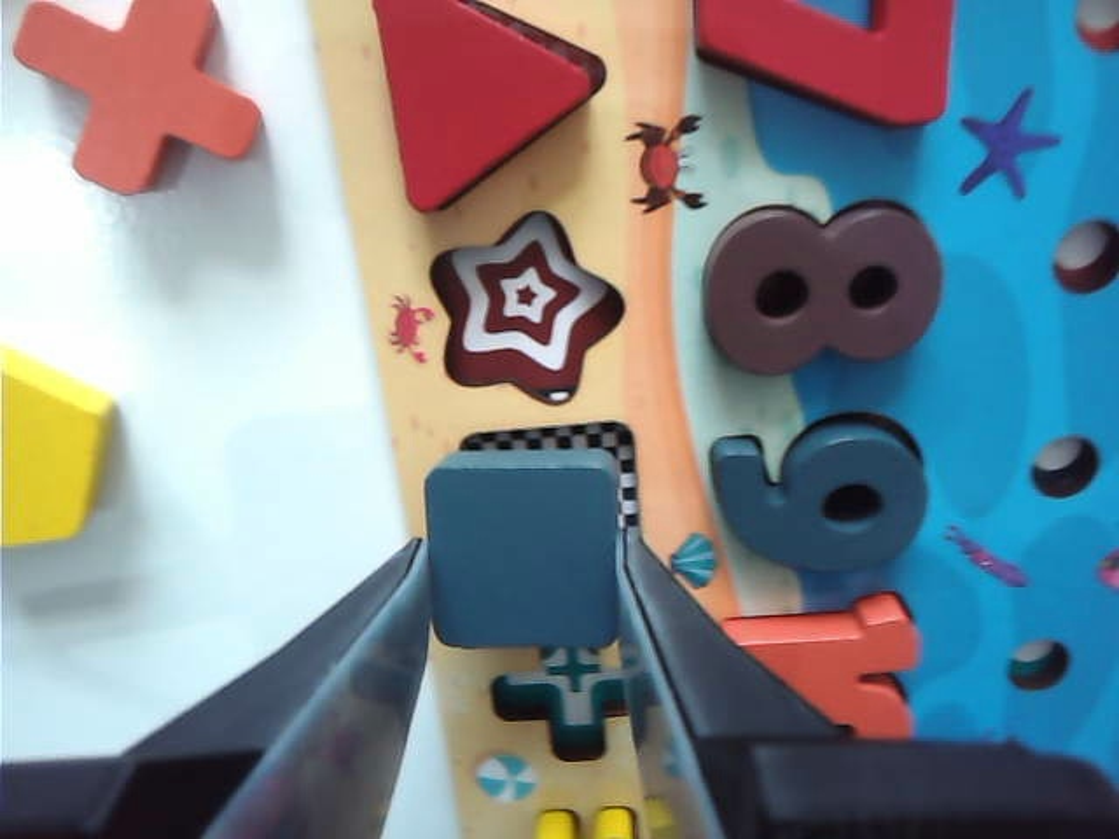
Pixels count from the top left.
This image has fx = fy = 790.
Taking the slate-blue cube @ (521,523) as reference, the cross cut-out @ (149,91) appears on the left side in the photo.
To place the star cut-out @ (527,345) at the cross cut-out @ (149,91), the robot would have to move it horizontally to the left in the image.
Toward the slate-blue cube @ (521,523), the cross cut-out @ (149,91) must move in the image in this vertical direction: down.
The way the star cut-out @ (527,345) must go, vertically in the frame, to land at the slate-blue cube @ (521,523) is down.
